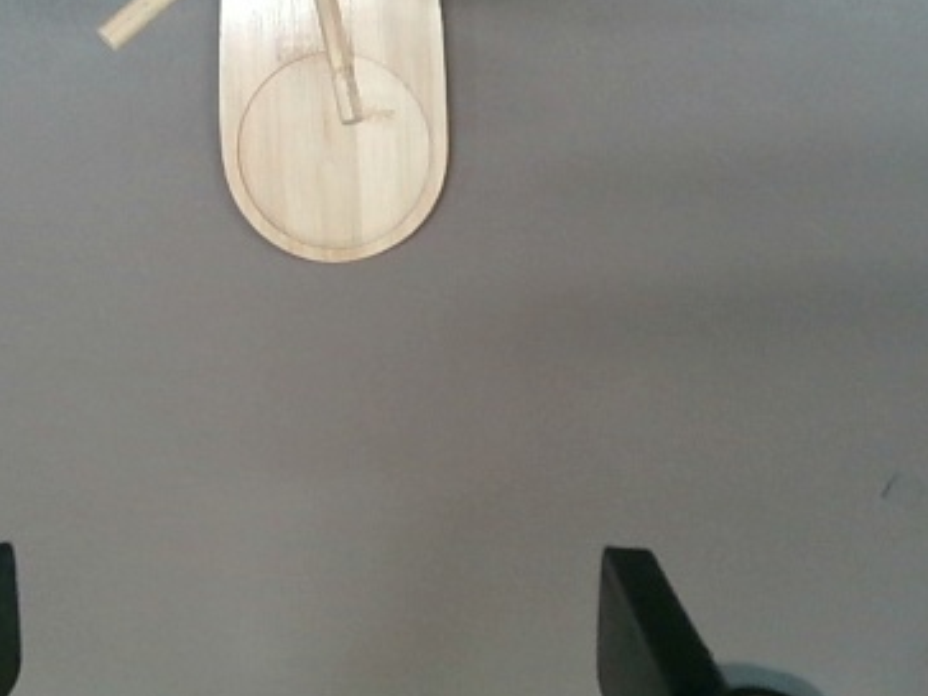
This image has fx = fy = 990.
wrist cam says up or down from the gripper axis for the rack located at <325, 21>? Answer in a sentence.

Shift up, then it points at the rack located at <325, 21>.

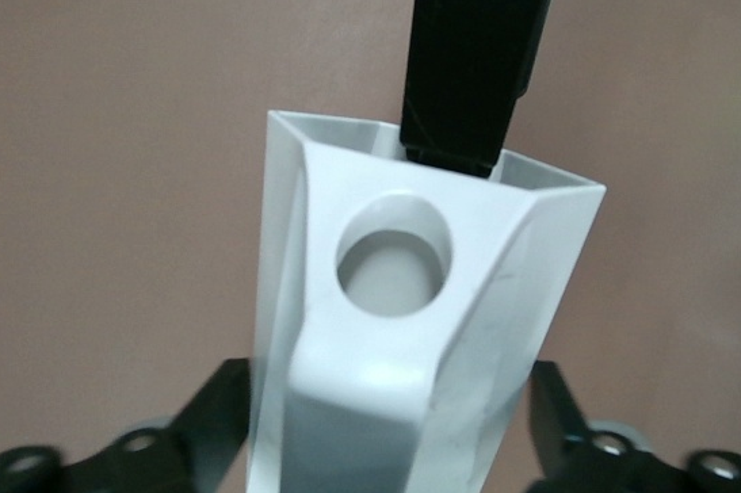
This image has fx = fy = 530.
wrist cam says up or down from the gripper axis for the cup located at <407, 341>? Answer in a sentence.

Shift up, then it points at the cup located at <407, 341>.

